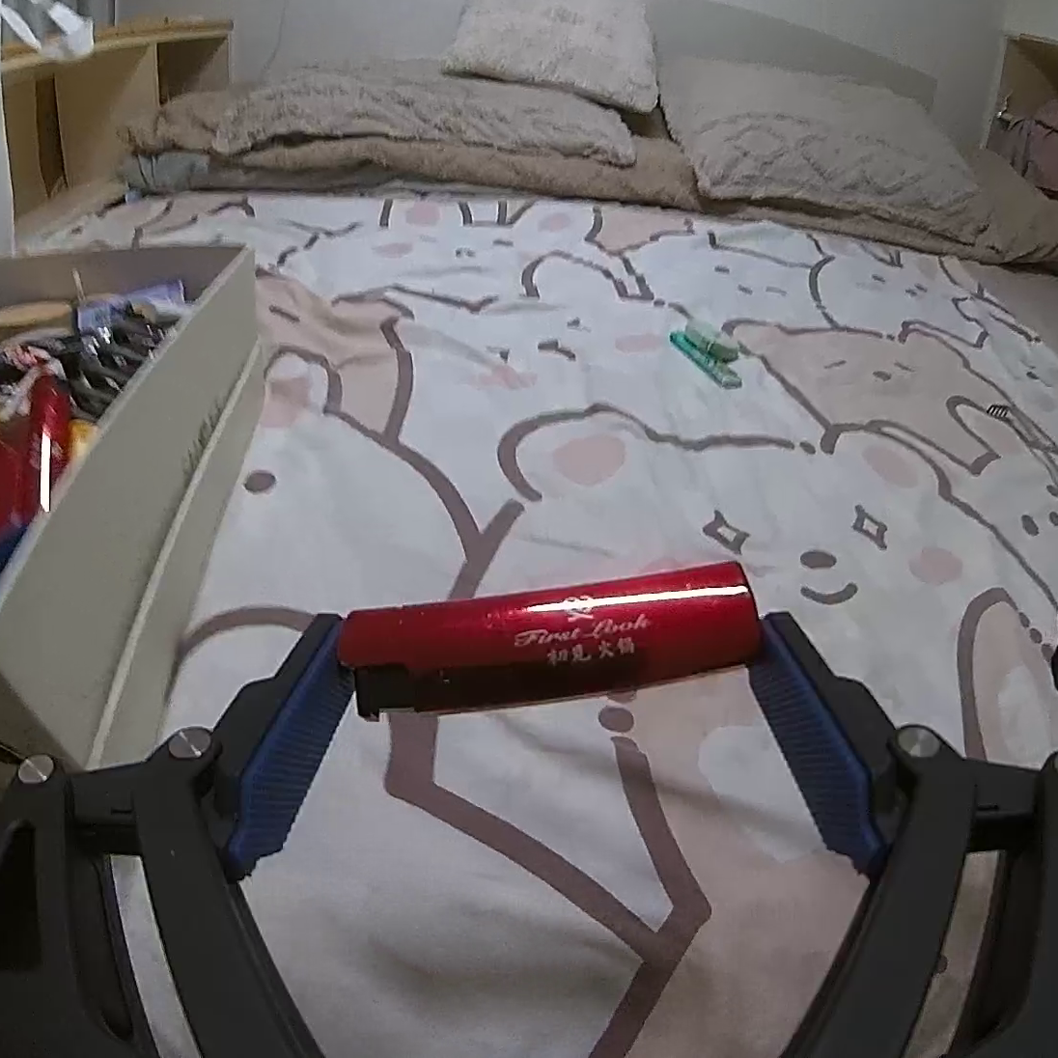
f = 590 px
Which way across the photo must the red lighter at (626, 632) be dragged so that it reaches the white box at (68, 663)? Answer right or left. Left.
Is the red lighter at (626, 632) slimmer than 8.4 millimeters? No.
